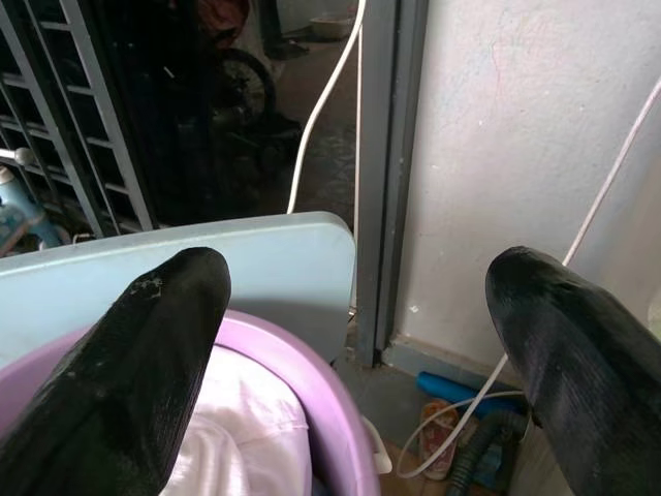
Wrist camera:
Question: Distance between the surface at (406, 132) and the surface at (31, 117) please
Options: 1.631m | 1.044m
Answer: 1.044m

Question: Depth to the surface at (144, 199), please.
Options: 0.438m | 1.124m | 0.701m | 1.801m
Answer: 1.124m

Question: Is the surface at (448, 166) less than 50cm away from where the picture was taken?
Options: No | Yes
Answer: No

